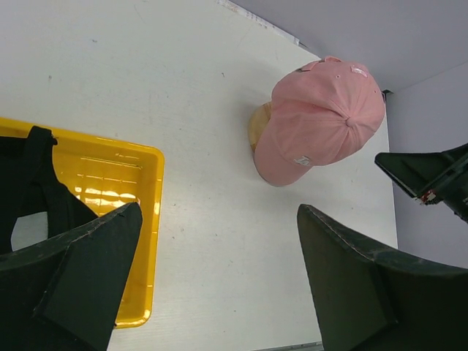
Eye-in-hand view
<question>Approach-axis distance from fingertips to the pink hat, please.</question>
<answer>Close to 26.6 cm.</answer>
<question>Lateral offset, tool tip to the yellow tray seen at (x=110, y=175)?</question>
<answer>18.1 cm to the left, more or less.</answer>
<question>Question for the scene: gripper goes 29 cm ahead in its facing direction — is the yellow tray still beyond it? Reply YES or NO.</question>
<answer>NO</answer>
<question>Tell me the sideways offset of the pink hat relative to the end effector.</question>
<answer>Probably 15.1 cm to the right.</answer>
